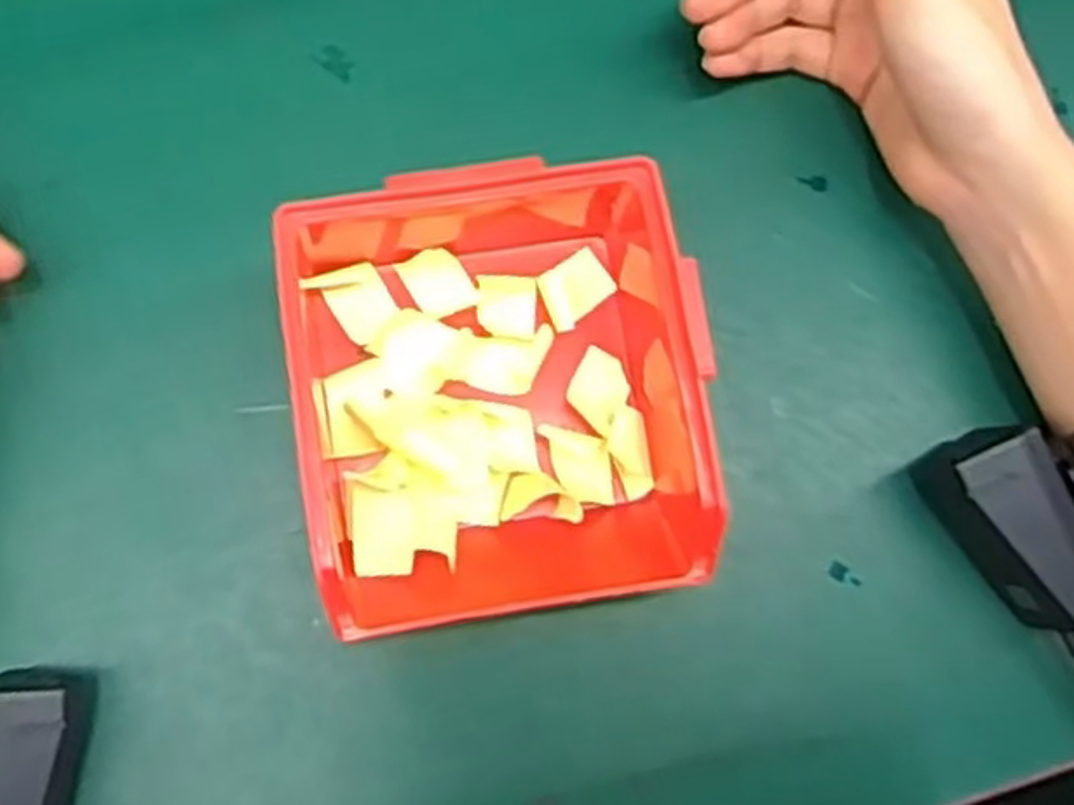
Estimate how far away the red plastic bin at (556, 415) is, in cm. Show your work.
Edges: (464, 166), (538, 609)
Actual size: about 14.8 cm
Apparent size = sqrt((538 - 464)^2 + (609 - 166)^2) = 449 px
Focal length: about 1190 px
Distance from the camera = focal length * actual size / apparent size = 1190 * 14.8 / 449 = 39.2 cm
